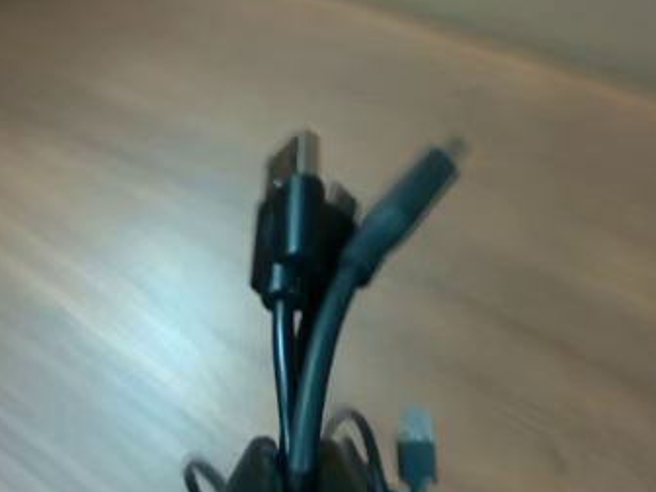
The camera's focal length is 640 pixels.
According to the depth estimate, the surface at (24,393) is 415 millimetres from the camera.
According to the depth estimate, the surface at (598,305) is 405 millimetres from the camera.
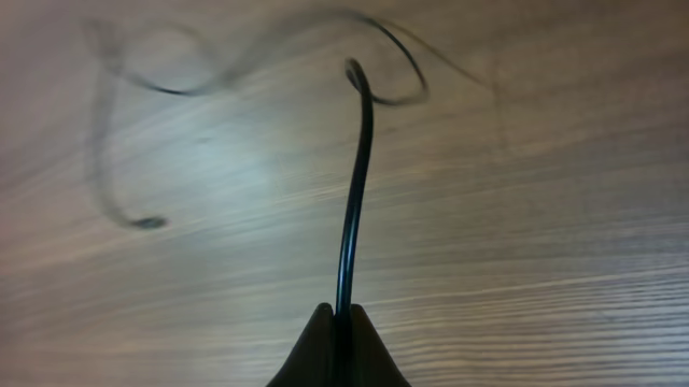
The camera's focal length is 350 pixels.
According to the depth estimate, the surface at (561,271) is 313 millimetres from the camera.
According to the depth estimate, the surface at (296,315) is 403 millimetres from the camera.
